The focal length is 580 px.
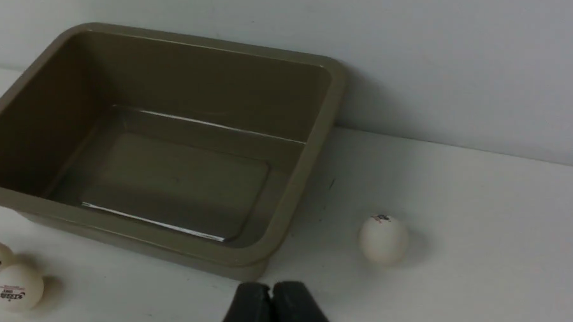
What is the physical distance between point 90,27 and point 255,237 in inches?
11.02

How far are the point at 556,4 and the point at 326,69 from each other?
0.595 feet

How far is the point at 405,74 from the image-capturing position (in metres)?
0.529

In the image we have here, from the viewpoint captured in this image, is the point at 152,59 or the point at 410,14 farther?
the point at 152,59

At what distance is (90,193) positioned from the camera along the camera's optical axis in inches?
22.15

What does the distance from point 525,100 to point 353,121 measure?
0.524 ft

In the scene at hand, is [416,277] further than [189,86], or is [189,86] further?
[189,86]

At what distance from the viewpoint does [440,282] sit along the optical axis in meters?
0.471

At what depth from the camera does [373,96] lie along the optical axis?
1.842ft

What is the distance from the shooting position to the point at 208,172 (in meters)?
0.568

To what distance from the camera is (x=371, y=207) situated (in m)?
0.527

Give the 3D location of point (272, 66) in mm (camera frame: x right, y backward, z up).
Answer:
(-13, -535, 87)

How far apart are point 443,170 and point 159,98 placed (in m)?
0.303

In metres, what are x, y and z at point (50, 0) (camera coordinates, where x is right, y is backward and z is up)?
(-0.251, -0.607, 0.170)

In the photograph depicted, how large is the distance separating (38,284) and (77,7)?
29.5 cm

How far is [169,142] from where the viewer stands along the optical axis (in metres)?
0.601

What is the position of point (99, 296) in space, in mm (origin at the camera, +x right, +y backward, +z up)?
(-161, -486, -117)

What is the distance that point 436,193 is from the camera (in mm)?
531

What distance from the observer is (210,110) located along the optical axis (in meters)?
0.605

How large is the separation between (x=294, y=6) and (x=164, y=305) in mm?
281
